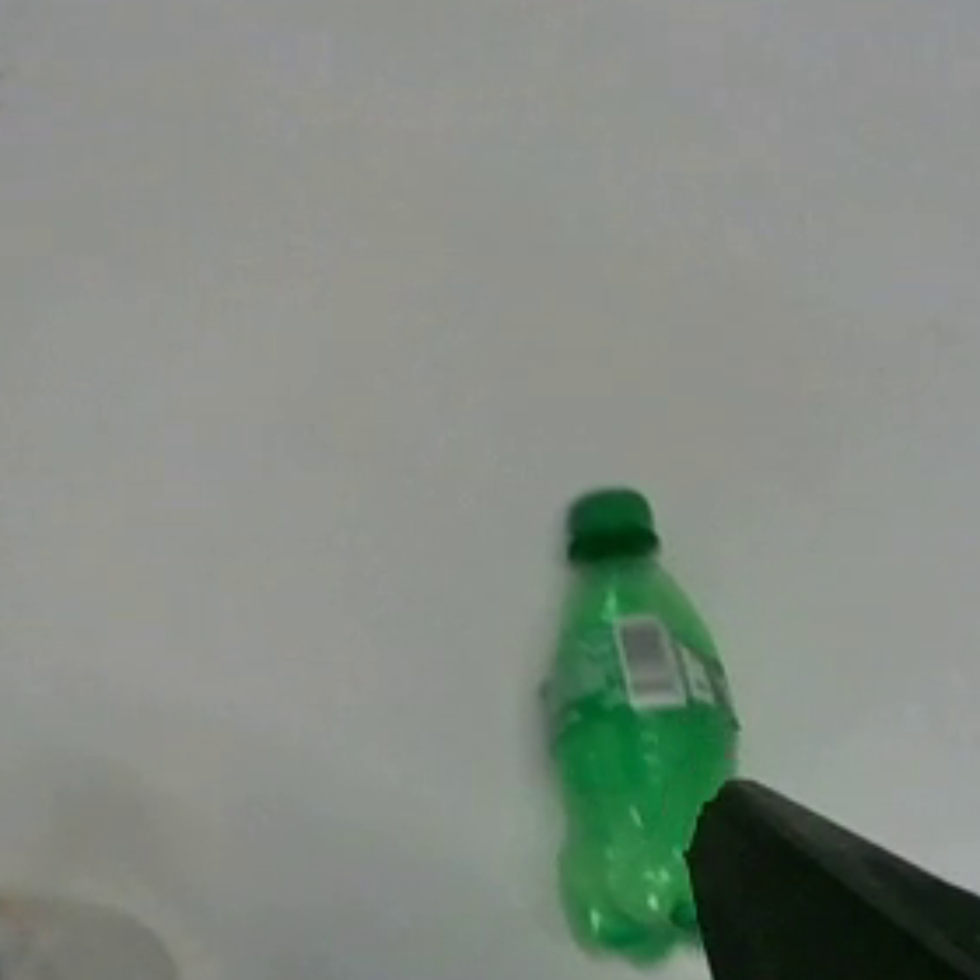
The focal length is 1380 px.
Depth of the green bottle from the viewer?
Around 42.3 centimetres

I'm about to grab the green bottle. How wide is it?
Around 5.7 centimetres

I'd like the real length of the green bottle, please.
Around 15.8 centimetres

